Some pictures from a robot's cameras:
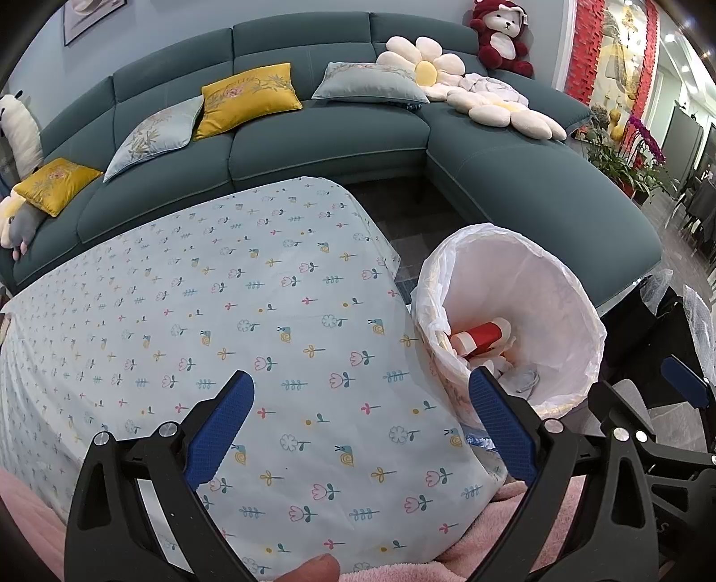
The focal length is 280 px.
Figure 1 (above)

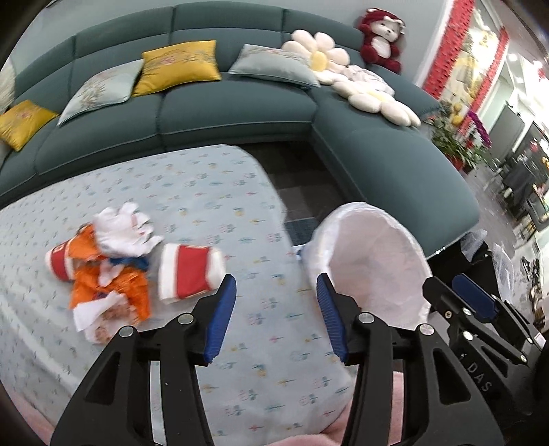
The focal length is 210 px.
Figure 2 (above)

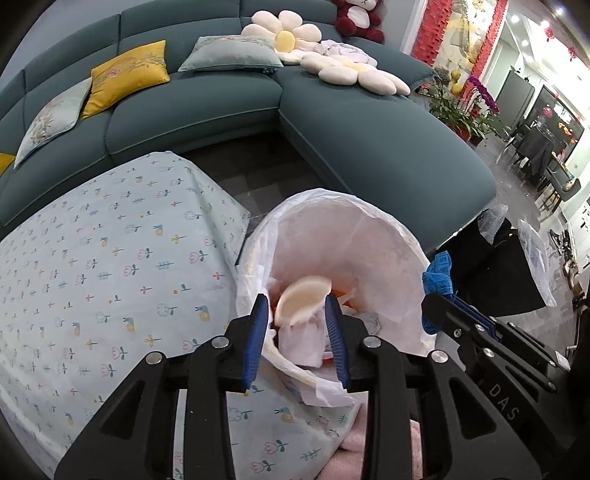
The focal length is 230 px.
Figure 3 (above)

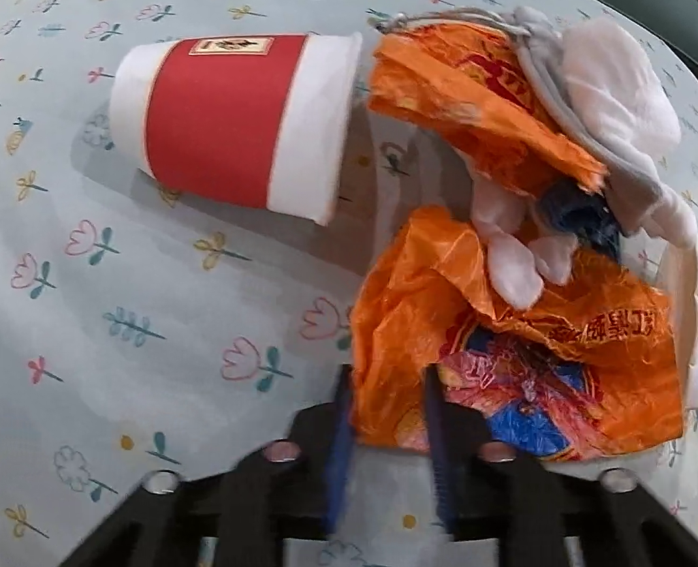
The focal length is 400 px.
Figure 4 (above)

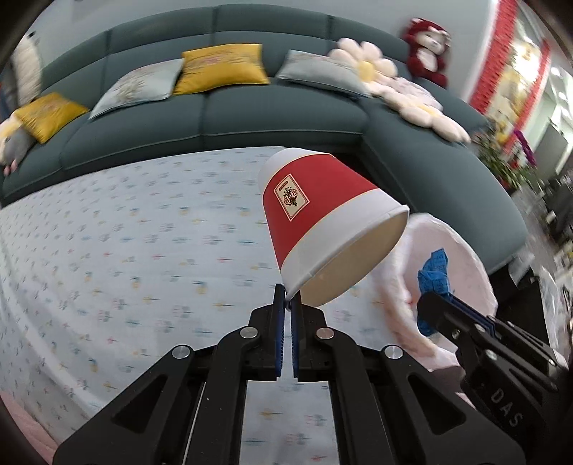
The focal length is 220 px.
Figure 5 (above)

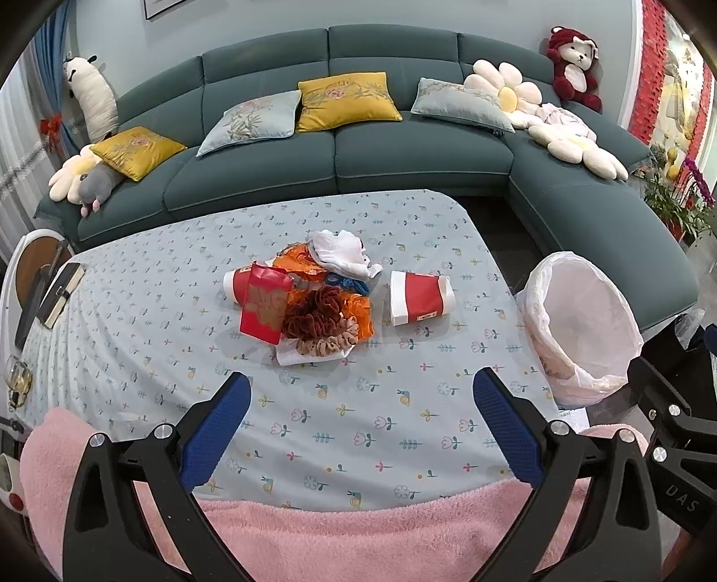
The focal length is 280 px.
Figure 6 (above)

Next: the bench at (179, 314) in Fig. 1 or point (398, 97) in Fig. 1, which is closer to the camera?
Looks like the bench at (179, 314) in Fig. 1.
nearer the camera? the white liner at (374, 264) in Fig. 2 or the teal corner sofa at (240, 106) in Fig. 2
Pretty sure it's the white liner.
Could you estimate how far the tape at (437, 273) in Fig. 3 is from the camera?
Maybe 13.6 cm.
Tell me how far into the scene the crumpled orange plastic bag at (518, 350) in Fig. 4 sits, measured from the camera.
It's about 13.1 cm away.
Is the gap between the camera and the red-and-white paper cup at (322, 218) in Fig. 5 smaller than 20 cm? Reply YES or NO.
YES
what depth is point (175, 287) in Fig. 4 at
The camera is 13.3 cm from point (175, 287) in Fig. 4.
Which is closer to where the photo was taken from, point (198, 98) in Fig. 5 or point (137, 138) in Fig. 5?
Point (137, 138) in Fig. 5 is closest.
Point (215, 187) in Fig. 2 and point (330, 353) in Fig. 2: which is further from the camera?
point (215, 187) in Fig. 2
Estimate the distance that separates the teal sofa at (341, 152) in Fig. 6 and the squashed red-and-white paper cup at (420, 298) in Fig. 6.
Close to 75.3 cm.
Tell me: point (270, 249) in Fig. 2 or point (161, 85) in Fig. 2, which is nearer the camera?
Point (270, 249) in Fig. 2.
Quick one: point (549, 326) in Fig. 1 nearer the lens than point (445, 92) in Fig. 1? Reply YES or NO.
YES
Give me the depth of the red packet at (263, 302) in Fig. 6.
Roughly 31.8 cm.
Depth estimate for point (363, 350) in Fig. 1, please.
Point (363, 350) in Fig. 1 sits about 27.5 cm away.
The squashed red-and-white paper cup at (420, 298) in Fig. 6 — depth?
36.5 cm from the camera.
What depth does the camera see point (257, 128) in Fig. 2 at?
That's 86.3 cm.
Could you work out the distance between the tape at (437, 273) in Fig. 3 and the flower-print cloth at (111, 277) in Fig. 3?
Estimated: 35.7 cm.
